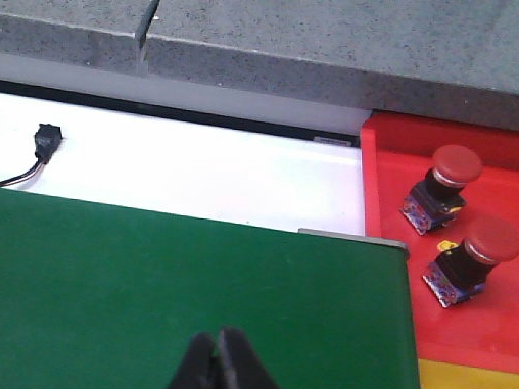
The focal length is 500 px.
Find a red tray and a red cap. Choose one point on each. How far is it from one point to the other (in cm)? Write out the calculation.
Red tray: pixel (486, 332), depth ≈ 39.1 cm
Red cap: pixel (457, 163), depth ≈ 39.2 cm
Gap in the image plane ≈ 13.2 cm
Depth gap = 39.2 - 39.1 = 0.1 cm
Distance = √(gap in the image plane² + depth gap²) = √(13.2² + 0.1²) = 13.2 cm
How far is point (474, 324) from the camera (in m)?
0.394
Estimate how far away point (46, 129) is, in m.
0.479
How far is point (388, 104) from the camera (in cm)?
45.4
